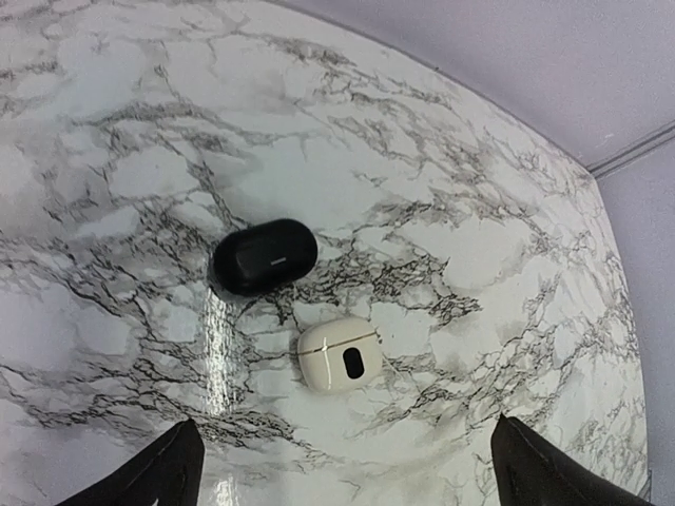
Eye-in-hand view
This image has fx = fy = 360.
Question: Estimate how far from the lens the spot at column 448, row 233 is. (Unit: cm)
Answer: Approximately 32 centimeters.

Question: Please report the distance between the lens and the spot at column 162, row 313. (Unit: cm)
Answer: Approximately 18 centimeters.

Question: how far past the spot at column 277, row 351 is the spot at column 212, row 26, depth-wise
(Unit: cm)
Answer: Approximately 5 centimeters.

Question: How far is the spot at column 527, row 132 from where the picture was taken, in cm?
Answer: Approximately 52 centimeters.

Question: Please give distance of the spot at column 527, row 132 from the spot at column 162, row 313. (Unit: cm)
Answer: Approximately 59 centimeters.

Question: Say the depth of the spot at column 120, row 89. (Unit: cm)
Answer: Approximately 20 centimeters.

